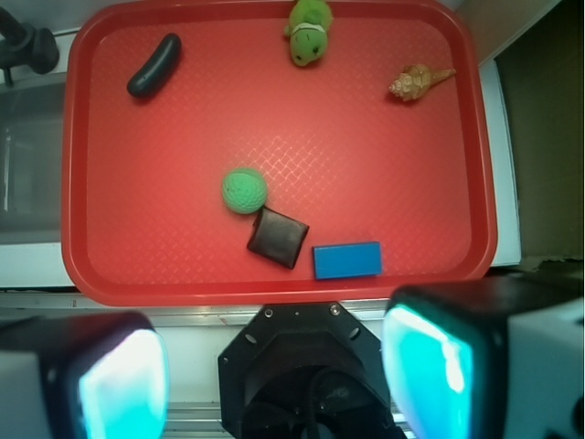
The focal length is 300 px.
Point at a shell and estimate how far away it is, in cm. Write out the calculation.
Position in the image: (419, 82)
Endpoints: (412, 65), (428, 89)
Size in the image = √((428 - 412)² + (89 - 65)²) = 29 px
True size ≈ 2.7 cm
Distance from the camera = focal length × true size / size in the image = 300 × 2.7 / 29 = 27.9 cm
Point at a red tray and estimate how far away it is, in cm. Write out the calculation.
Position in the image: (274, 285)
Endpoints: (63, 153), (489, 153)
Size in the image = 489 - 63 = 426 px
True size ≈ 40.4 cm
Distance from the camera = focal length × true size / size in the image = 300 × 40.4 / 426 = 28.5 cm
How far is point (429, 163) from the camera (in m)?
0.292
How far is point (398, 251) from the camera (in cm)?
28.6
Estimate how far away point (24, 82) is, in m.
0.289
